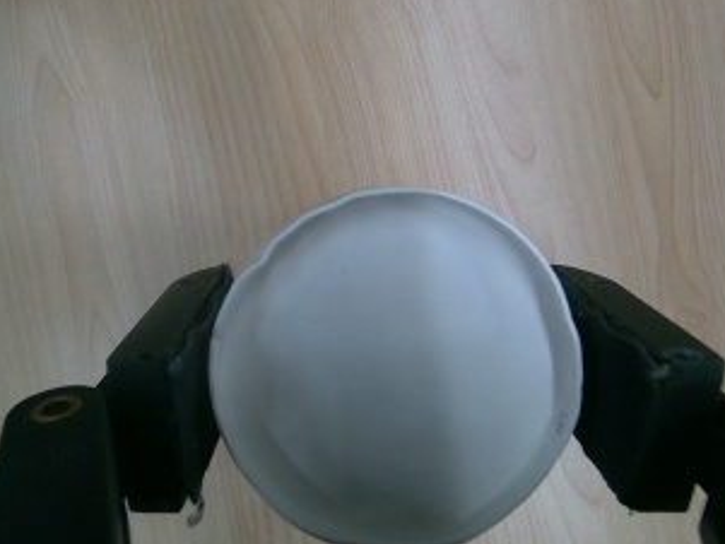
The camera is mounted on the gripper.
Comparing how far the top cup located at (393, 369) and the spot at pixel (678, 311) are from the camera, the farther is the spot at pixel (678, 311).
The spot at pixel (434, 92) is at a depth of 249 mm.
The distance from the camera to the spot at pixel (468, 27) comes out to 248 mm.
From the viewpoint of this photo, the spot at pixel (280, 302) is 77 mm away.
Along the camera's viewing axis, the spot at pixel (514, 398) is 77 mm out.
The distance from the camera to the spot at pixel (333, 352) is 77 mm.
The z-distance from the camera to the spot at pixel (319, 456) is 77 mm.
